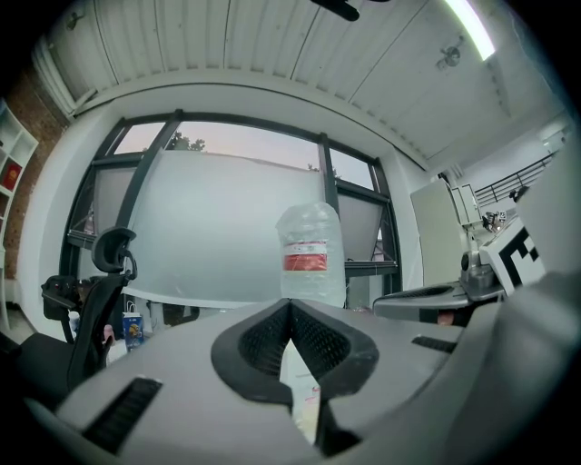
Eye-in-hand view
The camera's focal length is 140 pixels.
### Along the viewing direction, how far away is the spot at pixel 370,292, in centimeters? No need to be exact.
Looks like 137 cm.

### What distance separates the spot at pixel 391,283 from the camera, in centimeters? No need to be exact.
Maybe 131 cm.

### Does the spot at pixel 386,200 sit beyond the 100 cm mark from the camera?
Yes

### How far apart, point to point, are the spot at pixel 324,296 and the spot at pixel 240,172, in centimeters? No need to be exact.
The distance is about 108 cm.

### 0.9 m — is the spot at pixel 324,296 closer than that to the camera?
Yes

